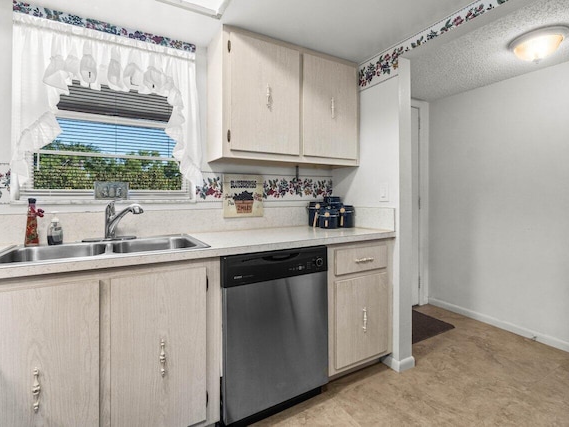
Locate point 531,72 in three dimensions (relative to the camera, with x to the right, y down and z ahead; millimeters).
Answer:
(2050, -1171, 2501)

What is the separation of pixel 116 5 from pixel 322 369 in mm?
2345

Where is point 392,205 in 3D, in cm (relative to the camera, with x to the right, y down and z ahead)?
(75, -6, 209)

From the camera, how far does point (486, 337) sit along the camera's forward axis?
255 centimetres

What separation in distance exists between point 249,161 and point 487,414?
203cm

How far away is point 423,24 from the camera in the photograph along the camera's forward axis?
1835 millimetres

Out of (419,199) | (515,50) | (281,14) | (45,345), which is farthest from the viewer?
(419,199)

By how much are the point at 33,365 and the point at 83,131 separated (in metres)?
1.30

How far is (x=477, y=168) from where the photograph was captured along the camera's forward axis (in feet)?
9.48

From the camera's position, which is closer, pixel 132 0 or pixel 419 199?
pixel 132 0

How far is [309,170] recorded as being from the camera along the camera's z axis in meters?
2.53

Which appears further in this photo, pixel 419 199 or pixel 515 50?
pixel 419 199

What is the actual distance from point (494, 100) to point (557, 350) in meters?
2.14

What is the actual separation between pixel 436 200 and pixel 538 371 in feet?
5.66

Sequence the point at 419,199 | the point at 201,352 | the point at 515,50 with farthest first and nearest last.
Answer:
the point at 419,199 → the point at 515,50 → the point at 201,352

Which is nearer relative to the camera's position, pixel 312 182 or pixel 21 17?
pixel 21 17

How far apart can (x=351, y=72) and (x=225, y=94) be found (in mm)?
1059

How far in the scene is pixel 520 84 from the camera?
2.57m

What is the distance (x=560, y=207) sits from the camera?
236 cm

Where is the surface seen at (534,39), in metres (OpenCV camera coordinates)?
(1.57, -1.09, 1.89)

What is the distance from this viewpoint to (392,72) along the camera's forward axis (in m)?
2.08

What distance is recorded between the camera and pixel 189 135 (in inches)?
79.9

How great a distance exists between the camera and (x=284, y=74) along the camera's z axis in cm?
199
